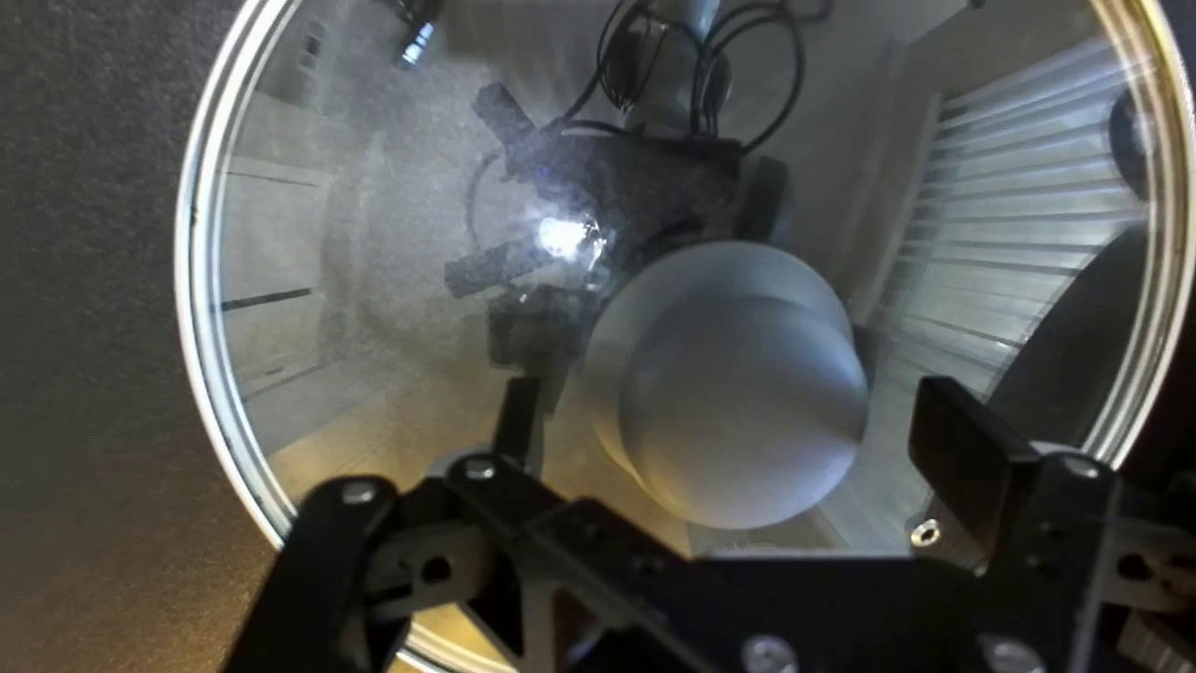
Question: width of the knob at x=743, y=410? Use m.
Answer: About 0.048 m, judging by the image.

